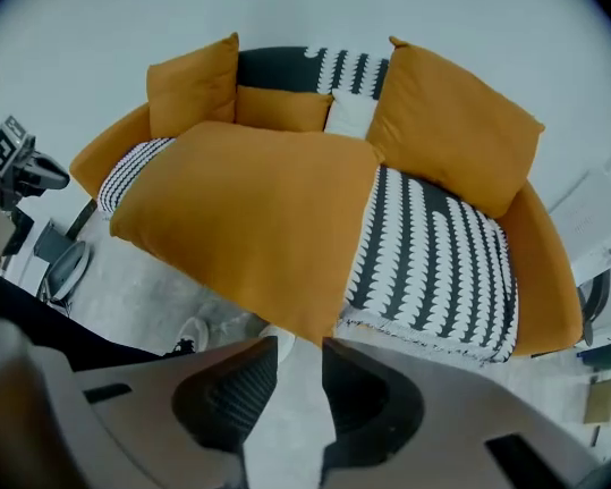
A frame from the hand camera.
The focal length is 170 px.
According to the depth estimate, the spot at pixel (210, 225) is 220 millimeters from the camera.
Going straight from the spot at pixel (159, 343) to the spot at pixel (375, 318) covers 836 millimeters.
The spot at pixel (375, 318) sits 277 millimeters from the camera.
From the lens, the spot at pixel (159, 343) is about 518 millimeters away.
